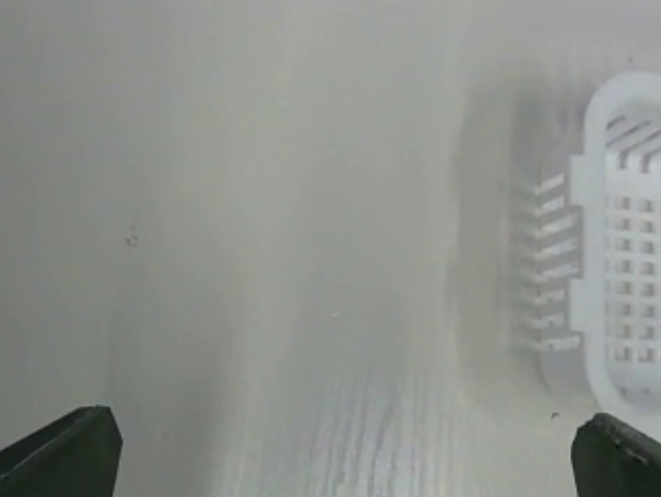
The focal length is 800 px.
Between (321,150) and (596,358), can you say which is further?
(321,150)

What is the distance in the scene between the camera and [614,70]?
28.6cm

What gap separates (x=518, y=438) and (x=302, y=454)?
0.072 m

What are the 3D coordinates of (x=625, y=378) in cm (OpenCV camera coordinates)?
(9.8, 4.4, 26.3)

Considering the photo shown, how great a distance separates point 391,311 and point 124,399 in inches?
3.23

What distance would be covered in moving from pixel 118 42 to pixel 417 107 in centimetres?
9.2

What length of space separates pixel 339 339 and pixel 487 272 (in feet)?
0.180

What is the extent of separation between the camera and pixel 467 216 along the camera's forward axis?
25.6 cm

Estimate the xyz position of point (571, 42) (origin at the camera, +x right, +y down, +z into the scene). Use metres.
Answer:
(0.083, -0.070, 0.281)

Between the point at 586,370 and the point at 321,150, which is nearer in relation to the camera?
the point at 586,370

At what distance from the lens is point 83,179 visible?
0.219m

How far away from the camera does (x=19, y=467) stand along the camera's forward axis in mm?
107

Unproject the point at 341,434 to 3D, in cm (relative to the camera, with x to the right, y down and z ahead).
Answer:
(0.3, 5.4, 22.9)

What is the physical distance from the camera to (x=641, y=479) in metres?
0.114

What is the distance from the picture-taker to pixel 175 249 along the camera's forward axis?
0.223 metres

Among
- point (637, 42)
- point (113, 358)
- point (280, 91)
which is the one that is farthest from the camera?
point (637, 42)

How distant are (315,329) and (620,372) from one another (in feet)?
0.352

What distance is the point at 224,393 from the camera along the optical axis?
0.221 metres

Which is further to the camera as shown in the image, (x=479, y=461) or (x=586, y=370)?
(x=479, y=461)

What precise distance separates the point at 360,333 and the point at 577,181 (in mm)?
75

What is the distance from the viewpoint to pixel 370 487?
22.9 cm

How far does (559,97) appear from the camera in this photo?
27.6cm

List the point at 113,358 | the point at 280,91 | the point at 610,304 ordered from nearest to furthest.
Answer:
the point at 113,358
the point at 280,91
the point at 610,304
